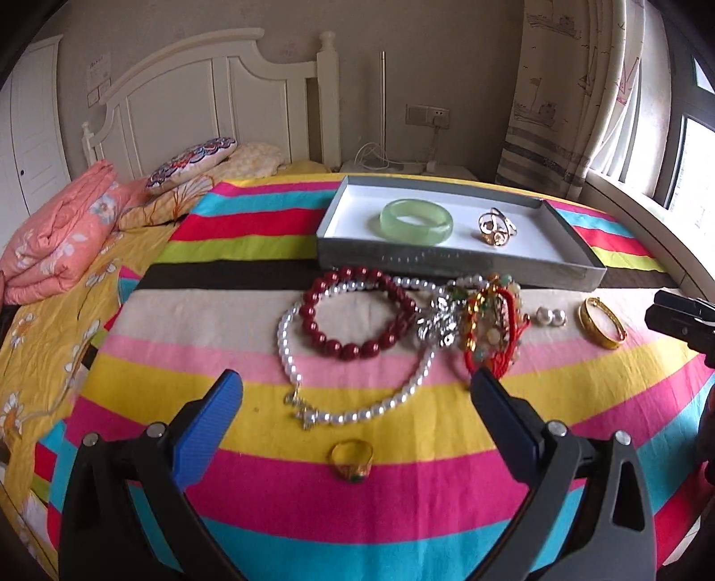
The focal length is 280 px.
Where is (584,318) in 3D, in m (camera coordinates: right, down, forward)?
(0.203, 0.021, 0.182)

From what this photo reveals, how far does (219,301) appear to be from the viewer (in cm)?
21.1

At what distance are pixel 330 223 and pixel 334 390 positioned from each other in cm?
16.9

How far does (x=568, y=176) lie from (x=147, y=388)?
0.877 meters

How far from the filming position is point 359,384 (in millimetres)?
157

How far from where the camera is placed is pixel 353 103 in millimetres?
887

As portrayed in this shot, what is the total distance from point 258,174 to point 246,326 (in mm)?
769

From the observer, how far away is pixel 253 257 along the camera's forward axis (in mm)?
256

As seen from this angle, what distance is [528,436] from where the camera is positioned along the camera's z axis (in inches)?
2.43

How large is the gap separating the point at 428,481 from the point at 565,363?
135mm

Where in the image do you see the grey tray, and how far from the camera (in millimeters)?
(451, 259), 211 millimeters

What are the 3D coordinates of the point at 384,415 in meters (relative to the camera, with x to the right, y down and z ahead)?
(0.015, 0.067, 0.142)

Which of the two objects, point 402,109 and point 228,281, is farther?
point 402,109

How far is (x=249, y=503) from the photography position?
3.97 inches

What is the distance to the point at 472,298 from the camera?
0.181 metres

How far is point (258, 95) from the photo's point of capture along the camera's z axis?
2.720ft

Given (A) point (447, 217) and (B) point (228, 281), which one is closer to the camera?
(B) point (228, 281)

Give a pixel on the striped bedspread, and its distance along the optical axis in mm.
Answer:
[402,491], 109 mm

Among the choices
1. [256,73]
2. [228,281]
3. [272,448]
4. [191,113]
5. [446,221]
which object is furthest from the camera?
[191,113]
